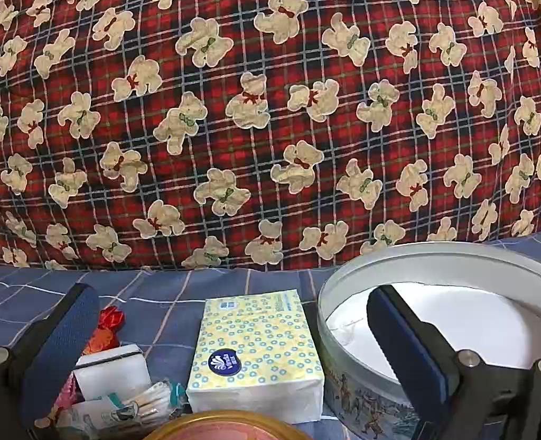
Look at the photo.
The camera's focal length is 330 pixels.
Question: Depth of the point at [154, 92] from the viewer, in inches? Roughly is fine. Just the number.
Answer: 15

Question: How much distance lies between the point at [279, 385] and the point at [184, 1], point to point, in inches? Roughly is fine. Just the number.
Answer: 18

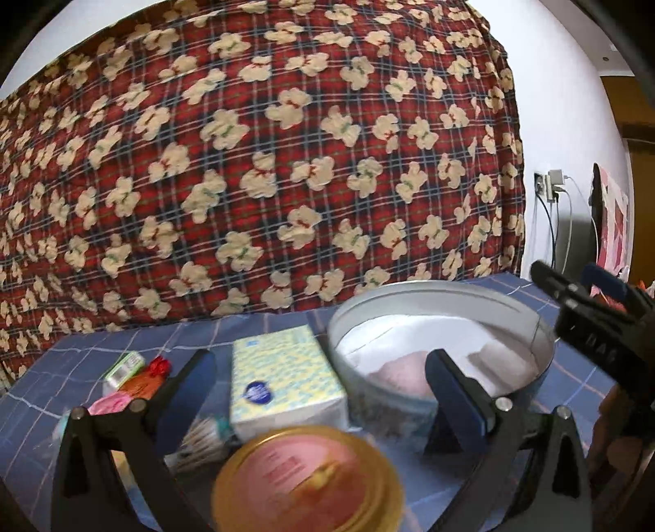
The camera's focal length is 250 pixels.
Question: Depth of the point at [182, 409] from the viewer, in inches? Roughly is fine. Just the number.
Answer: 3

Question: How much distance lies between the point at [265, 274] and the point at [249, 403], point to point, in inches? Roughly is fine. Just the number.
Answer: 11

